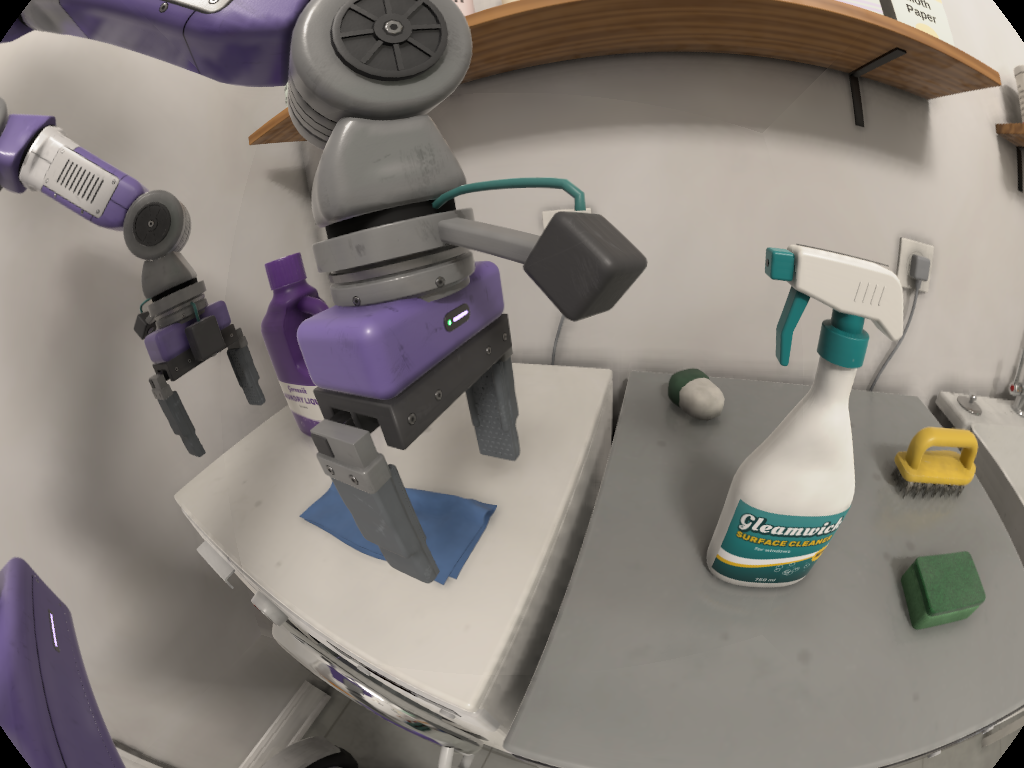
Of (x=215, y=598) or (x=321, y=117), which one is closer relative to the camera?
(x=321, y=117)

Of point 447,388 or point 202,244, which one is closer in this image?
point 447,388

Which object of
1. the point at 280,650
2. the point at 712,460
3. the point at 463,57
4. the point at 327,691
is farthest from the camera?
the point at 327,691

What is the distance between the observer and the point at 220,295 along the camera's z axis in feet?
1.850

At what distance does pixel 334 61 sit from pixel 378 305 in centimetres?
9.0

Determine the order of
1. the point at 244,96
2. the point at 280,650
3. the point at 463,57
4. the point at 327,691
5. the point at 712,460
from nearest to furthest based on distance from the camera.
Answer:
1. the point at 463,57
2. the point at 712,460
3. the point at 244,96
4. the point at 280,650
5. the point at 327,691

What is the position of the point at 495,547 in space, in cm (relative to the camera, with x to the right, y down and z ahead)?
(-1.6, 15.8, 33.6)

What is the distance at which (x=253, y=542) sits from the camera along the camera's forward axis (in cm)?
34.8

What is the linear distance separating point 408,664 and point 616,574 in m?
0.193

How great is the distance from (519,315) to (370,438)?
0.582 meters

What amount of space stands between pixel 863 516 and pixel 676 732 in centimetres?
30.5

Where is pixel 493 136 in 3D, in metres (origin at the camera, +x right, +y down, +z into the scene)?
(-0.031, -0.419, 0.532)

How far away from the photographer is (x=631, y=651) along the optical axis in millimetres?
222

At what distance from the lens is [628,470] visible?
0.406 meters

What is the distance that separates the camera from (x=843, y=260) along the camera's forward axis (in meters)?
0.132

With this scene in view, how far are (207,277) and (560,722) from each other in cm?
84.1

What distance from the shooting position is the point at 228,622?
545 mm

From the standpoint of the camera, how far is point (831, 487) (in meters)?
0.178

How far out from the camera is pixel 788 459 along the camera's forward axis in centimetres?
19.1

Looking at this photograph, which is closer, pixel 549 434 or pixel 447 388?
pixel 447 388

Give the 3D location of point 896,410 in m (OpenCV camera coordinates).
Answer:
(0.639, 0.044, 0.377)

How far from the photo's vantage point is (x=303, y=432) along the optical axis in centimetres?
54.9

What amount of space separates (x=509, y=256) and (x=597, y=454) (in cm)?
48.3
